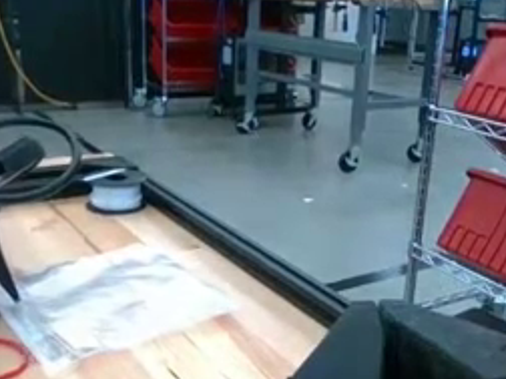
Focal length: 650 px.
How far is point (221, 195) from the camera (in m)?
3.221
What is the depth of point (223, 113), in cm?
511.1
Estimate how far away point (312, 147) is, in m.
4.311
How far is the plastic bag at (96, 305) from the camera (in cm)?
54.0
